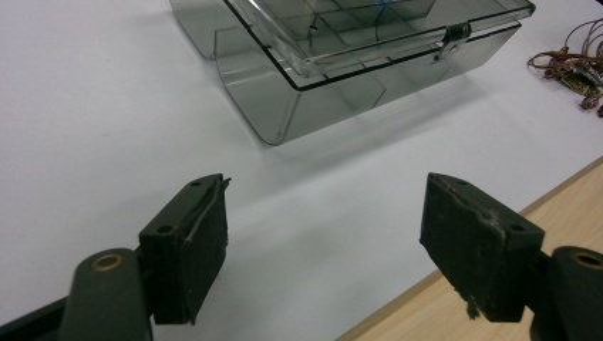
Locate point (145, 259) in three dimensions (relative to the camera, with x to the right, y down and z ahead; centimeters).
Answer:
(-3.2, 1.8, 6.2)

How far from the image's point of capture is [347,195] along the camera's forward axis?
0.146 metres

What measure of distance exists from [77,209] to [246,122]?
0.255ft

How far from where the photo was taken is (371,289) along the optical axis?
0.124m

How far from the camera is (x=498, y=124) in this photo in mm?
214

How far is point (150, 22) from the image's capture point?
171 millimetres

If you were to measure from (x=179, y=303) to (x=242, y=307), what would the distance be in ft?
0.158

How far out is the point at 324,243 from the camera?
130 millimetres

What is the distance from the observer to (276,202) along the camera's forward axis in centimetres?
13.3

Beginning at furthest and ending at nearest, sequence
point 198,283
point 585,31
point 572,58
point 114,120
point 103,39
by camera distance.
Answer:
point 585,31
point 572,58
point 103,39
point 114,120
point 198,283

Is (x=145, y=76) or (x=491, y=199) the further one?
(x=145, y=76)

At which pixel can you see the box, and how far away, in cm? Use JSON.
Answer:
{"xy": [370, 49], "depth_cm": 12.7}

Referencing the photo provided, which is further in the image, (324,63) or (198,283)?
(324,63)

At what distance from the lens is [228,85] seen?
0.508ft

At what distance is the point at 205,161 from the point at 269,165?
2.8cm

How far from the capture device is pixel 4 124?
4.62 inches

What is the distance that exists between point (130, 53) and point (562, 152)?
282mm

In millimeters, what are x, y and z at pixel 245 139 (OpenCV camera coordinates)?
(-27, -15, 146)
